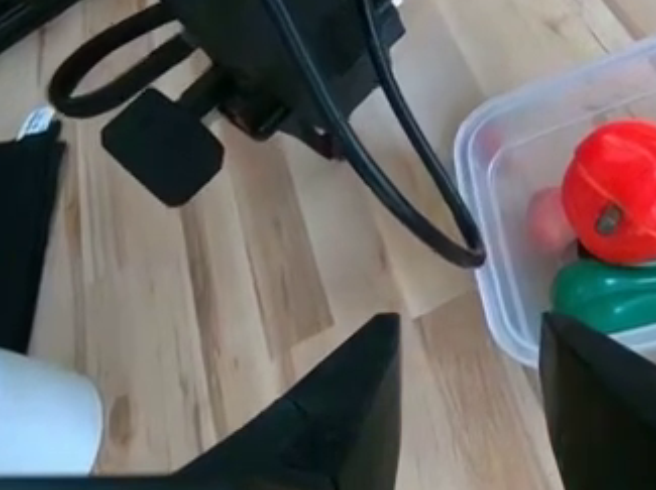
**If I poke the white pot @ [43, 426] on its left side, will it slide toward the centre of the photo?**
yes

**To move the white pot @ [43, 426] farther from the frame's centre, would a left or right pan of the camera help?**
right

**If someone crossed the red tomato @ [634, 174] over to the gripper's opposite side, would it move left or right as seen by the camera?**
left

